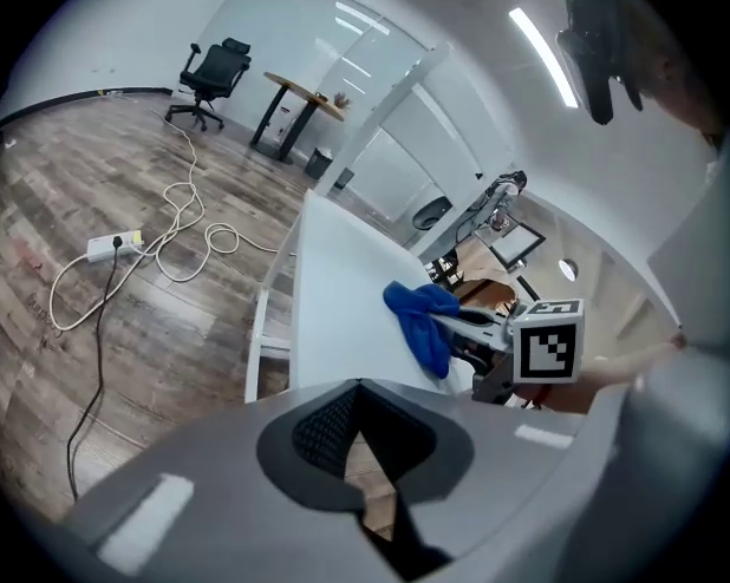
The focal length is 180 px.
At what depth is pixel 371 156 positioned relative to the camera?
2267 millimetres

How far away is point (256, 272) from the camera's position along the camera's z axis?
63.6 cm

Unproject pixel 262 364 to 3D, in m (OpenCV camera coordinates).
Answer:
(-0.298, 0.215, 0.454)

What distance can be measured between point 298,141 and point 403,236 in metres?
2.209

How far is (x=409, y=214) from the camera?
2974mm

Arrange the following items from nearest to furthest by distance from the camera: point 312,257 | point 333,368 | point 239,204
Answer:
point 333,368 → point 312,257 → point 239,204

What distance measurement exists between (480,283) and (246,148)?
301.4 centimetres

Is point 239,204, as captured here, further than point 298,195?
No

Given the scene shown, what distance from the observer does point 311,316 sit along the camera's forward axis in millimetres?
153

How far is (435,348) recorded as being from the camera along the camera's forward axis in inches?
8.60

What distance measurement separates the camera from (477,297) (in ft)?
6.826

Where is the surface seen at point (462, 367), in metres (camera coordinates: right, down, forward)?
(0.189, 0.147, 0.307)

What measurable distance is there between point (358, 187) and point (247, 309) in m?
2.706

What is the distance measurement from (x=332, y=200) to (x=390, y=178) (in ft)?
4.353

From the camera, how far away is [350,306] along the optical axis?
0.654 ft

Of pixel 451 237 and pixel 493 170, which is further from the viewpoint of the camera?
pixel 451 237

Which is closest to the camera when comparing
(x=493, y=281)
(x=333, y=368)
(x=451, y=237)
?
(x=333, y=368)

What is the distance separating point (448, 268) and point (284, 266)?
2.304 metres

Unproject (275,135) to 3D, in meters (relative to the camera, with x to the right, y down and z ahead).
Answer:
(-1.187, -2.143, 1.777)

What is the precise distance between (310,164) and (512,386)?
7.926ft

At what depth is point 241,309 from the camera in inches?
20.06

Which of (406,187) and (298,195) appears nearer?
(298,195)

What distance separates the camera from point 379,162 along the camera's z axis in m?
2.335
